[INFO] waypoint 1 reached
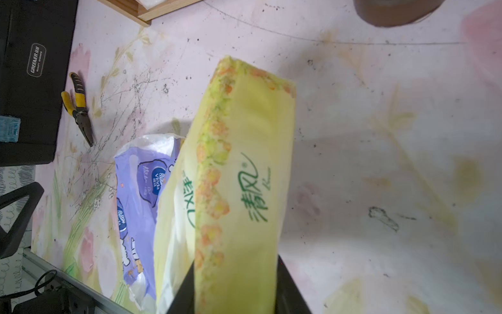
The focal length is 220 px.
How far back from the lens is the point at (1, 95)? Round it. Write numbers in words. Thirty-five centimetres
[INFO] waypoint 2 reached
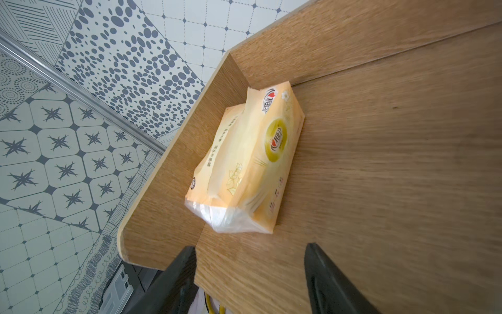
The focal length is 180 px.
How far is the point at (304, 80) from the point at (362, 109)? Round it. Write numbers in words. Nine centimetres
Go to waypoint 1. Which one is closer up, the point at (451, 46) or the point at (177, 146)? The point at (451, 46)
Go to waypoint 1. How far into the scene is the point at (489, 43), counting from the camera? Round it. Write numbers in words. Twelve centimetres
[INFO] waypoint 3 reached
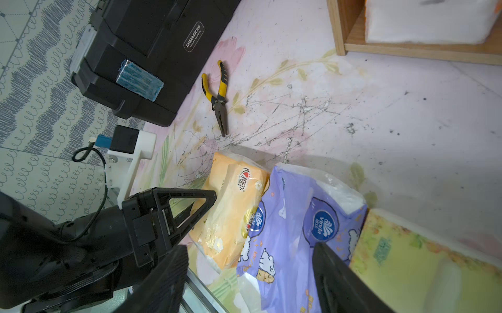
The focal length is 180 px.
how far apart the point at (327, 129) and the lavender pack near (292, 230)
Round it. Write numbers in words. Thirteen centimetres
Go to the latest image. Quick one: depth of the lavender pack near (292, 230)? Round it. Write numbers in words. Eighteen centimetres
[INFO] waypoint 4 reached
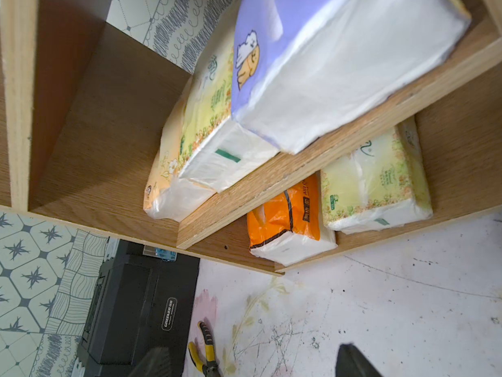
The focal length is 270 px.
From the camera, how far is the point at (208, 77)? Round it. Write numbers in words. Twenty-one centimetres
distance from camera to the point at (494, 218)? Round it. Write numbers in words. Twenty-three centimetres
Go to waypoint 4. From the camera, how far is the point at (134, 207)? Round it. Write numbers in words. Thirty centimetres
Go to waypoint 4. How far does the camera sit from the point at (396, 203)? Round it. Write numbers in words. Twenty-three centimetres
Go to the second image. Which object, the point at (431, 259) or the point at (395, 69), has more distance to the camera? The point at (395, 69)
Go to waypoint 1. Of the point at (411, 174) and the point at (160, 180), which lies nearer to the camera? The point at (411, 174)
